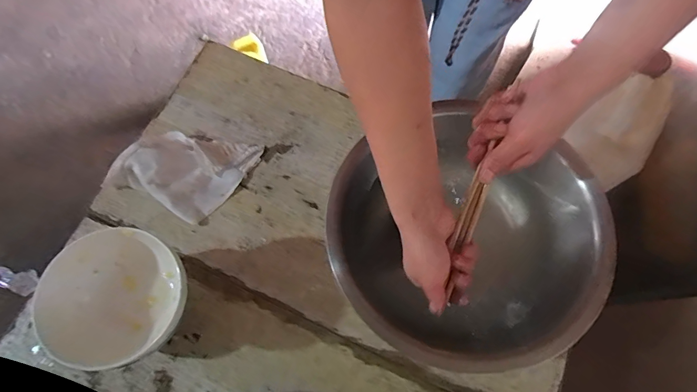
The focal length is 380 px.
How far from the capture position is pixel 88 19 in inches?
54.01

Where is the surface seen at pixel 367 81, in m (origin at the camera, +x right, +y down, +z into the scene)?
(0.016, -0.098, 0.325)

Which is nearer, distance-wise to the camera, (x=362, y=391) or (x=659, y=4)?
(x=659, y=4)

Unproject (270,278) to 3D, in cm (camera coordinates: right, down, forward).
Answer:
(-10.9, 11.6, 53.4)

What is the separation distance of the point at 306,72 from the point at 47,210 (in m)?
0.94

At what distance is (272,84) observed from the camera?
64.3cm

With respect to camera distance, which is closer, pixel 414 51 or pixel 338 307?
pixel 414 51

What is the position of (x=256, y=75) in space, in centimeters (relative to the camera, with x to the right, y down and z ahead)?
(-15.7, -20.5, 65.3)

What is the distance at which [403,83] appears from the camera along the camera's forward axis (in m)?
0.33

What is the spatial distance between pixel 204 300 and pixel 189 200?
0.14m

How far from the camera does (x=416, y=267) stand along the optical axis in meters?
0.38

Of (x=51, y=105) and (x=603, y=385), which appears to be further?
(x=51, y=105)

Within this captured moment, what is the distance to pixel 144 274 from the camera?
47.0 cm

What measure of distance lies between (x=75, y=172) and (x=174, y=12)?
0.64 m

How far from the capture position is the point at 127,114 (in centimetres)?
128.5

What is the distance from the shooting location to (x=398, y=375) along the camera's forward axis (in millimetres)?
492

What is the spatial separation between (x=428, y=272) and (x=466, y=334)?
15.1 cm

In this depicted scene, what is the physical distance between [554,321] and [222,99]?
0.57 meters

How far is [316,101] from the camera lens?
0.64 metres

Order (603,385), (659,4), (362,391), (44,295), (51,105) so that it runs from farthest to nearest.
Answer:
1. (51,105)
2. (603,385)
3. (362,391)
4. (44,295)
5. (659,4)

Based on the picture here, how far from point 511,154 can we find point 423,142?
0.305 ft

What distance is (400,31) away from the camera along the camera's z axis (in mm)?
313

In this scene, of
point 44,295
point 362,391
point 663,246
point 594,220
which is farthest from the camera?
point 663,246
